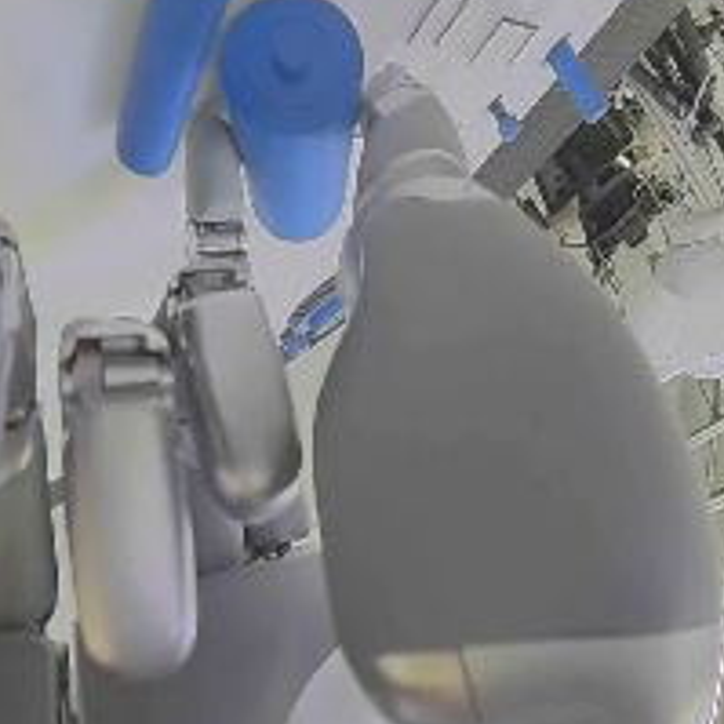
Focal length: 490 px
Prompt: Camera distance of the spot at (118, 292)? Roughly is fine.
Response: 16 centimetres

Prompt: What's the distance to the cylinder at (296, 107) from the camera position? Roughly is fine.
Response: 10 centimetres

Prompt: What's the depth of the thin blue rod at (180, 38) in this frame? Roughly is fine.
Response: 7 centimetres

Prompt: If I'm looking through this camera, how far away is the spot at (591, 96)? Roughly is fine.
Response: 24 centimetres

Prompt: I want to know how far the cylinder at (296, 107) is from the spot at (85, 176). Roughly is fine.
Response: 6 centimetres

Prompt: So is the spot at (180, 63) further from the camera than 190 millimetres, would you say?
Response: no

